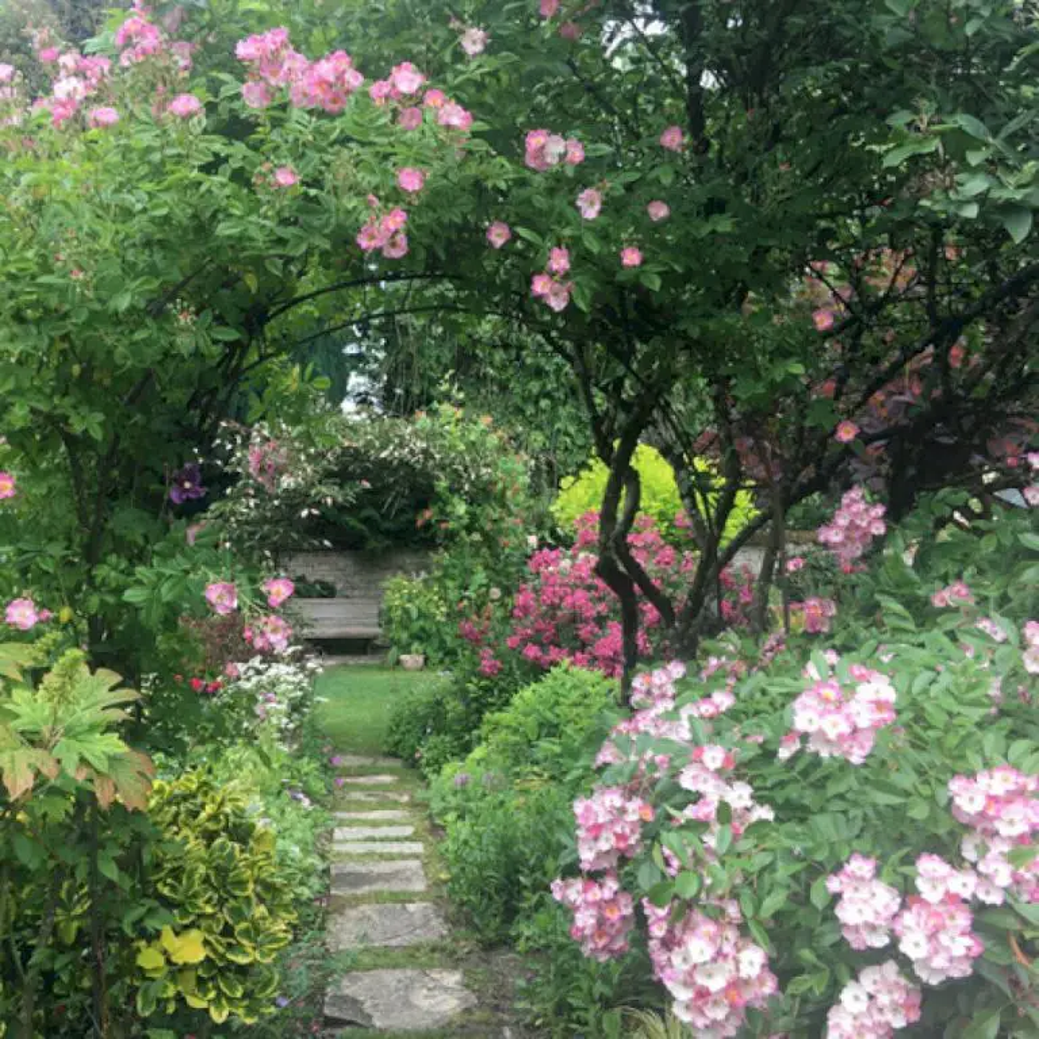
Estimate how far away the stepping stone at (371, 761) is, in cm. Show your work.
Opposite edges: (334, 761), (398, 761)
Real size: about 31.9 cm
Size in pixels = 398 - 334 = 64 px
Focal length: about 1170 px
Depth = focal length * real size / size in pixels = 1170 * 31.9 / 64 = 583.2 cm
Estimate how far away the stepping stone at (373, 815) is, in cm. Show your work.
Opposite edges: (334, 817), (410, 815)
Real size: about 30.8 cm
Size in pixels = sqrt((410 - 334)^2 + (817 - 815)^2) = 76 px
Depth = focal length * real size / size in pixels = 1170 * 30.8 / 76 = 474.2 cm
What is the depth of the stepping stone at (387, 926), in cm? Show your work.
Opposite edges: (327, 929), (444, 921)
Real size: about 35.3 cm
Size in pixels = sqrt((444 - 327)^2 + (929 - 921)^2) = 117 px
Depth = focal length * real size / size in pixels = 1170 * 35.3 / 117 = 353.0 cm
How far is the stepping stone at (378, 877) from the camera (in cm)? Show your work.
Opposite edges: (330, 879), (425, 875)
Real size: about 32.1 cm
Size in pixels = sqrt((425 - 330)^2 + (879 - 875)^2) = 95 px
Depth = focal length * real size / size in pixels = 1170 * 32.1 / 95 = 395.3 cm
